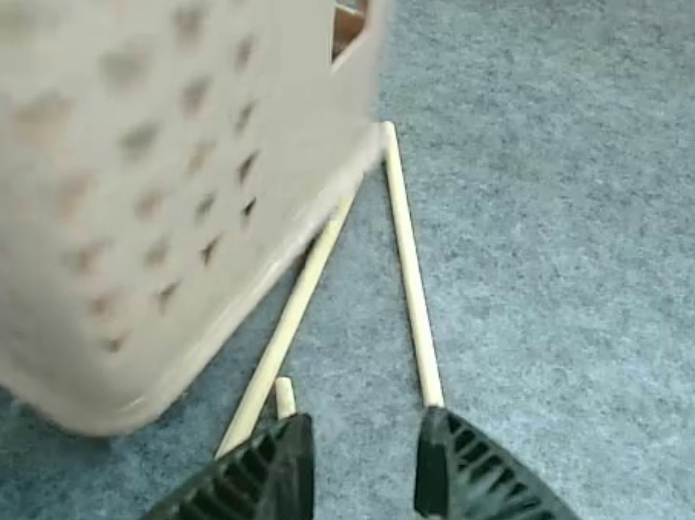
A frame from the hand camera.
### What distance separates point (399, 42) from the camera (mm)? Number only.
330

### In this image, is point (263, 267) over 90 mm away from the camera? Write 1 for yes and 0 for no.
1

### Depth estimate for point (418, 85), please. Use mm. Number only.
312

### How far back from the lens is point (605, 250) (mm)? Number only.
265

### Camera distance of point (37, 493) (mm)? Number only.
175

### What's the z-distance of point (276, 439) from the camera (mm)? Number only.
119

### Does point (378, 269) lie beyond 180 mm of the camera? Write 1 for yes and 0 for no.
1

